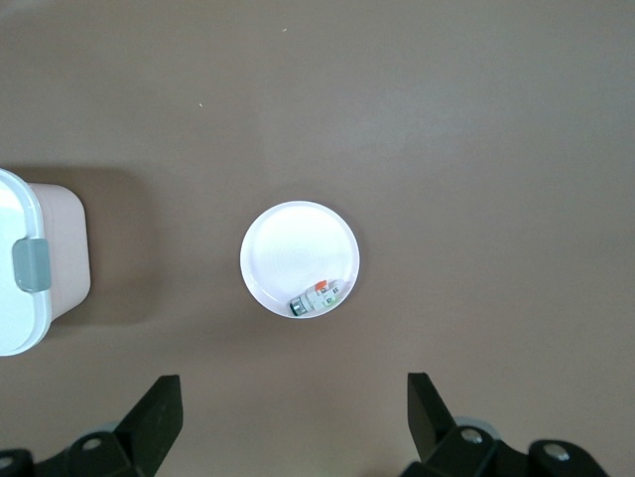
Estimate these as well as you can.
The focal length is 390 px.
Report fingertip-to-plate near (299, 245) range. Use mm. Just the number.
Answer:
446
